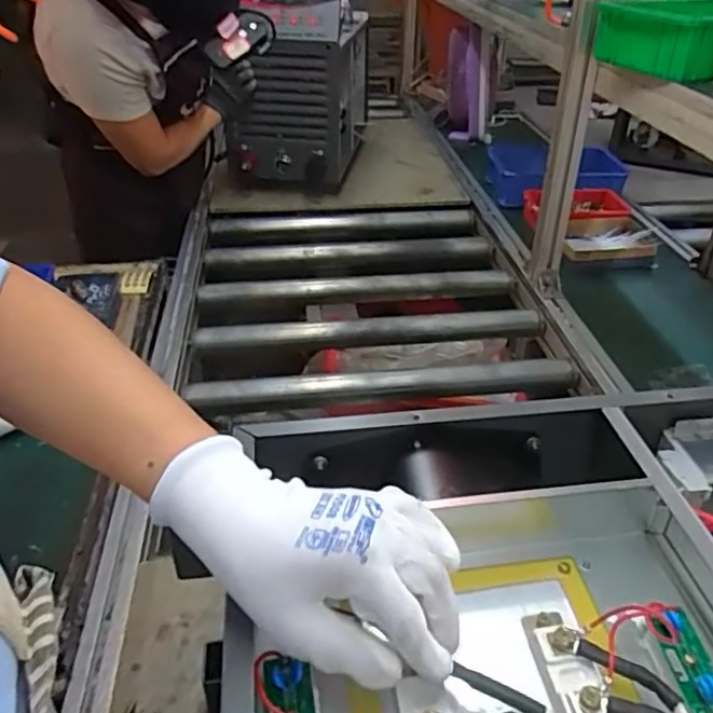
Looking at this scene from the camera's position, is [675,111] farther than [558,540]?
Yes

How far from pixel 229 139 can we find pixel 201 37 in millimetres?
472

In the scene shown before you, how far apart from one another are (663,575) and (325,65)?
130.0cm

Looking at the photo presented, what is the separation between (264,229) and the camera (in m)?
1.49

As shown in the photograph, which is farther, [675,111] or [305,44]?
[305,44]

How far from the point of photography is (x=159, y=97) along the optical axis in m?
1.21

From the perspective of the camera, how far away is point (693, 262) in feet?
4.25

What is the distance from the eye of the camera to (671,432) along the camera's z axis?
52.3 centimetres

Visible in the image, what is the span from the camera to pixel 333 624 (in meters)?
0.32

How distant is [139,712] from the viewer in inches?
22.36

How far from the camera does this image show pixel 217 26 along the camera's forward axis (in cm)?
100.7

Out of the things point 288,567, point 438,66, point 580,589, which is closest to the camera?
point 288,567

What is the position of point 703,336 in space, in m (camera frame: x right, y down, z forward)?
(0.578, -0.034, 1.070)

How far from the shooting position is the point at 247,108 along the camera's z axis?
1.46 metres

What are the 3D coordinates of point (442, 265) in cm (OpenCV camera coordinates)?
(17.9, -18.8, 134.1)

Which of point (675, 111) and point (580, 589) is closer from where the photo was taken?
point (580, 589)

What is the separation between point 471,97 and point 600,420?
5.735 feet

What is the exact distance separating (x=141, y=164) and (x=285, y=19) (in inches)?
17.55

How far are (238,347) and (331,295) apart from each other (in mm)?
231

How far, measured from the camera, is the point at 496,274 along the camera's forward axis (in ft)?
4.25

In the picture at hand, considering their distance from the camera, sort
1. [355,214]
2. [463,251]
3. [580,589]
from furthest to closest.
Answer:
1. [355,214]
2. [463,251]
3. [580,589]

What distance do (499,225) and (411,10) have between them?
132.6 centimetres

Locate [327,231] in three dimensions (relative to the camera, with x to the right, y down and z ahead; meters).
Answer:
(-0.066, -0.287, 1.492)
